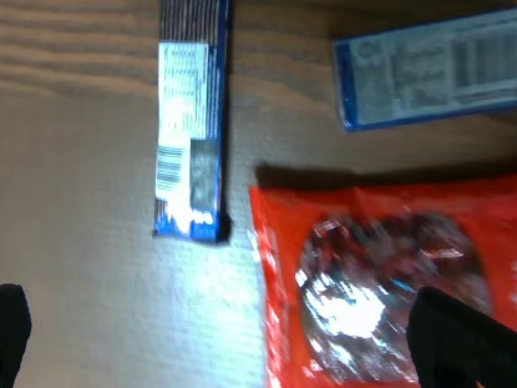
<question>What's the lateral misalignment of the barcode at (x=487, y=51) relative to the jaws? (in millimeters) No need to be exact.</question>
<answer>right 107</answer>
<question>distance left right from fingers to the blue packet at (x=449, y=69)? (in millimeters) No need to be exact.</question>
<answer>right 93</answer>
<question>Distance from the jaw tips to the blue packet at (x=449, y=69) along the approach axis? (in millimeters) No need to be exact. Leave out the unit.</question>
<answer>89</answer>
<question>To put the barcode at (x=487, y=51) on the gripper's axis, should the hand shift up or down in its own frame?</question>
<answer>up</answer>
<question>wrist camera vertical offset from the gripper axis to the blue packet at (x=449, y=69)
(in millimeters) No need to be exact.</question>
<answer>up 36</answer>
